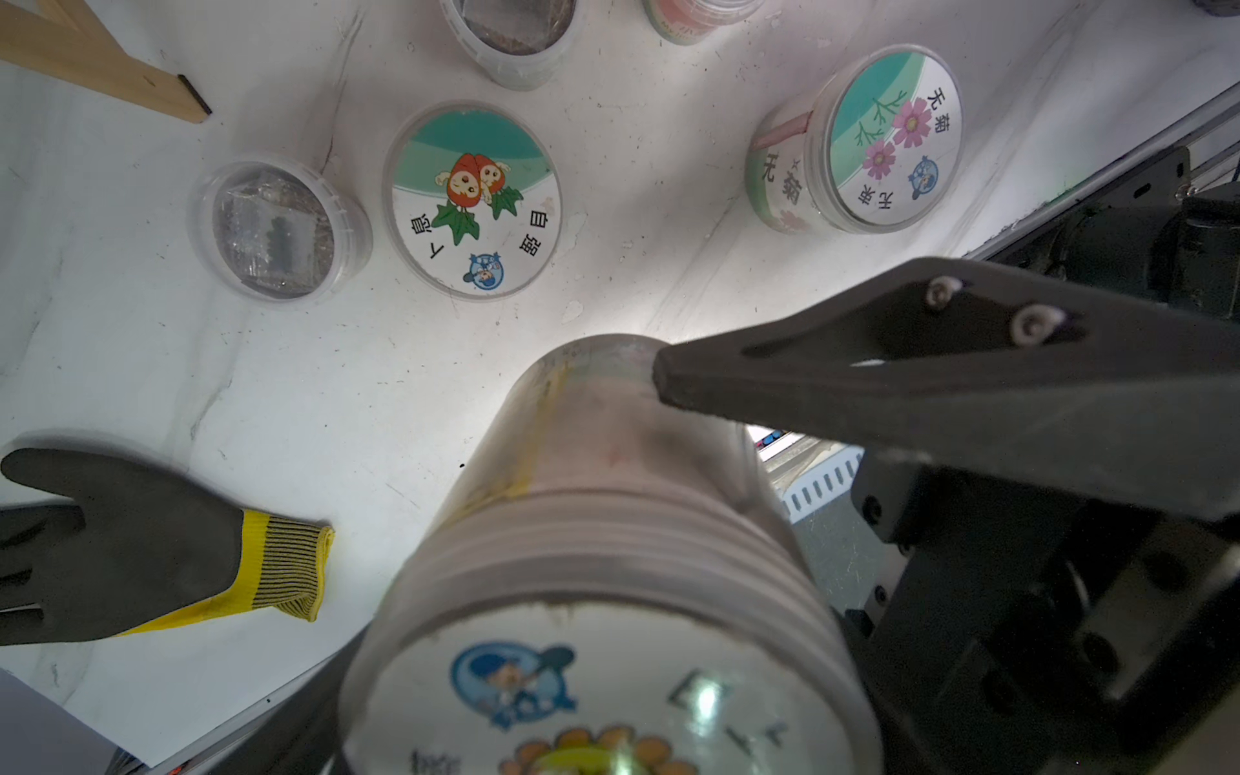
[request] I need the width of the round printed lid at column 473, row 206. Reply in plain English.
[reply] About 78 mm across.
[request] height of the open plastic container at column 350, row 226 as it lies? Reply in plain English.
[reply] It stands 63 mm high.
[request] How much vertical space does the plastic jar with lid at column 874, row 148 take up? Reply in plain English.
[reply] I'd say 88 mm.
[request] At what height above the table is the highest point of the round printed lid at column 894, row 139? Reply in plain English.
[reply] Its top is 88 mm up.
